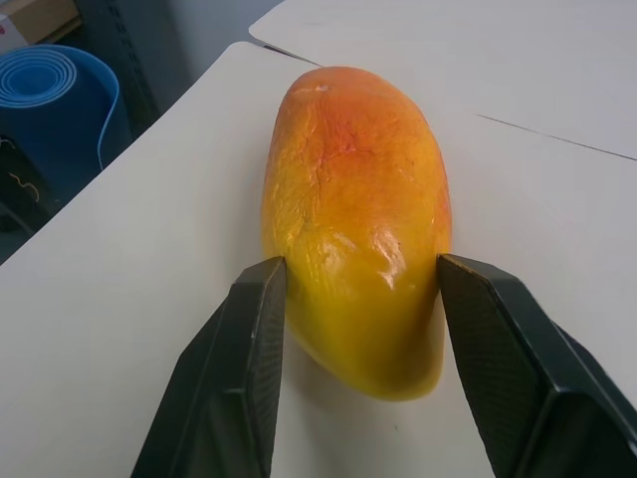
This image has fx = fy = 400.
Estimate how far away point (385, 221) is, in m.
0.091
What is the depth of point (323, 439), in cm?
10.5
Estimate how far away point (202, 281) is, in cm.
14.3
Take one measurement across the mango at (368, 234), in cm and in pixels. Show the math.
Actual size ≈ 5.0 cm
Edge pixels: (262, 234), (451, 234)
Apparent size = 451 − 262 = 189 px
